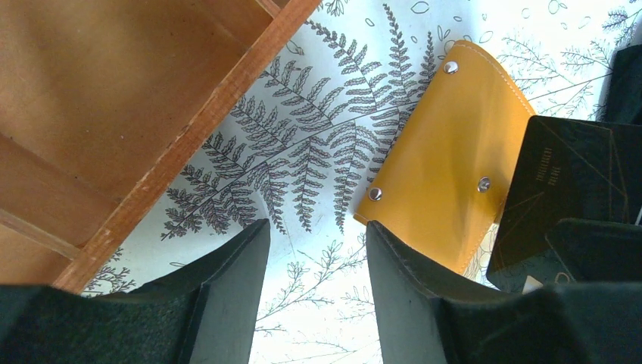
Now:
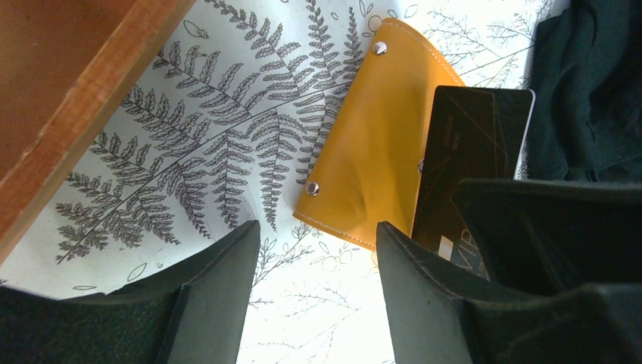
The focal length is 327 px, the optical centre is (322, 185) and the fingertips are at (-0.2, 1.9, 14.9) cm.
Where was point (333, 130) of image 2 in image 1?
[400, 142]
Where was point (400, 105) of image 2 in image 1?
[465, 123]
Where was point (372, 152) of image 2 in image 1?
[435, 165]
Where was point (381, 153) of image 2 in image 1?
[444, 167]
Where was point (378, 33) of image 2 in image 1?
[450, 53]
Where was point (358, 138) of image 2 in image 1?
[423, 151]
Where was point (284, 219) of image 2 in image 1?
[351, 224]
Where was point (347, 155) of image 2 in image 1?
[411, 166]
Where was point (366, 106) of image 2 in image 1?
[433, 122]
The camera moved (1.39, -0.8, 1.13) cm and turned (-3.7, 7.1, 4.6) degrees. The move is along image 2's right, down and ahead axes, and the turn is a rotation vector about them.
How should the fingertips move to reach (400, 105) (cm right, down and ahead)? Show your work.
In image 1: (465, 123)
Lens distortion: too large to triangulate
Depth ≈ 15.6 cm
Right of the camera = (x − centre x) × depth / focal length = (400 − 322) × 15.6 / 327 = 3.7 cm
Down from the camera = (y − centre y) × depth / focal length = (105 − 185) × 15.6 / 327 = -3.8 cm
Offset = (right, down, depth) − fingertips = (3.7, -3.8, 15.6) − (-0.2, 1.9, 14.9) = (3.9, -5.7, 0.7) cm
If I closed now, would that point be between the fingertips? no
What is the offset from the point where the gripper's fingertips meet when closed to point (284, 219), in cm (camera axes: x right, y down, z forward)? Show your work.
In image 1: (351, 224)
Lens distortion: small
With the camera's turn undone = (351, 224) rotated by (3.7, -7.1, -4.6) degrees = (313, 202)
Disparity in x = 313 − 284 = 29 px
Pixels from centre = 313 − 322 = -9 px
Depth = (focal length × move right − pixels from centre × move ahead) / disparity = (327 × 1.39 − (-9) × 1.13) / 29 = (454.53 − (-10.17)) / 29 = 464.7 / 29 = 16.0 cm
Right of the camera = (x − centre x) × depth / focal length = (284 − 322) × 16.0 / 327 = -1.9 cm
Down from the camera = (y − centre y) × depth / focal length = (219 − 185) × 16.0 / 327 = 1.7 cm
Offset = (right, down, depth) − fingertips = (-1.9, 1.7, 16.0) − (-0.2, 1.9, 14.9) = (-1.7, -0.2, 1.1) cm
If I closed now, would that point be between the fingertips? maybe
